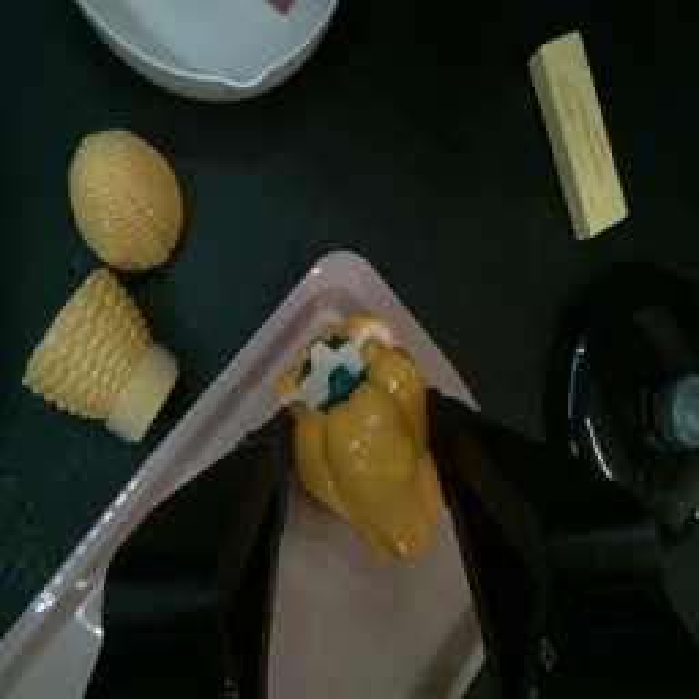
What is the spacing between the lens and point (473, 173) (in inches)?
9.16

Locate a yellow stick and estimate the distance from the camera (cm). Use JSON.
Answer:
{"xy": [577, 129], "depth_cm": 24.5}

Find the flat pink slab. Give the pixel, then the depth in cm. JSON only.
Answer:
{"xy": [367, 618], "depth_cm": 20.4}

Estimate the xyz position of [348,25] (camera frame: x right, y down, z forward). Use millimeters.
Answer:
(-1, -125, 216)

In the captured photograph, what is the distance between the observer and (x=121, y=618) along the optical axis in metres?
0.069

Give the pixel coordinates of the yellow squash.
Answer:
(369, 451)

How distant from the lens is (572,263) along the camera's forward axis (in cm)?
24.8

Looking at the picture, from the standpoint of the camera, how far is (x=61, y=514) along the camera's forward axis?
0.581 ft

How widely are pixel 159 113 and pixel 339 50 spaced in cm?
9.0

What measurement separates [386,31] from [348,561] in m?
0.202

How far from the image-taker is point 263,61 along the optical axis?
0.194 metres

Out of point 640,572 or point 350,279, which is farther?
point 350,279

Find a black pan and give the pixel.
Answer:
[643, 383]

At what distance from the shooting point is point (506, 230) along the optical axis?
0.237m

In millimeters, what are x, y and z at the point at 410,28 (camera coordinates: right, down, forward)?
(32, -129, 226)

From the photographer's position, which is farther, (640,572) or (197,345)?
(197,345)

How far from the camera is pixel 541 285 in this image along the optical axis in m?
0.242

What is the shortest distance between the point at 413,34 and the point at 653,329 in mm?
186

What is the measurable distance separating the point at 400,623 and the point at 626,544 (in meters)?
0.157

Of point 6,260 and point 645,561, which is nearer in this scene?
point 645,561

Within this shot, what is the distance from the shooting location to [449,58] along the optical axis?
0.757 ft
